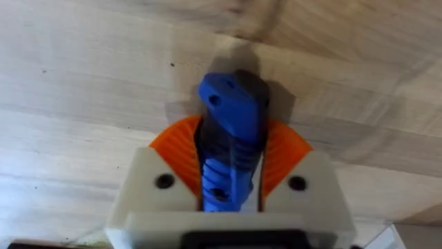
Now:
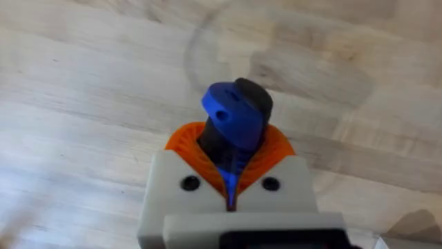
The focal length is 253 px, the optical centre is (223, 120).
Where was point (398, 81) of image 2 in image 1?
out of view
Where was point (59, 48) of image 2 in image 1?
out of view
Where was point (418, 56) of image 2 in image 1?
out of view
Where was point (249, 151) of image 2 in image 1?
moved
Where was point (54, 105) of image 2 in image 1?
out of view
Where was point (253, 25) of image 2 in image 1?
out of view
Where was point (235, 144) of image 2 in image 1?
moved
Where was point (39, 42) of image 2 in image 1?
out of view
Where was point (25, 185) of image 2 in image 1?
out of view
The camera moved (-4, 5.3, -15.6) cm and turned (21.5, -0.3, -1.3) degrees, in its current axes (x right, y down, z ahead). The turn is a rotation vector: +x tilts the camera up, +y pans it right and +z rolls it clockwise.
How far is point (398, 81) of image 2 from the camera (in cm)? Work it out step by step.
Match in image 1: out of view, so can't triangulate
Depth ≈ 32.1 cm
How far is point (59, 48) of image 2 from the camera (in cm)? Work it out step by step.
Match in image 1: out of view, so can't triangulate
Depth ≈ 31.1 cm
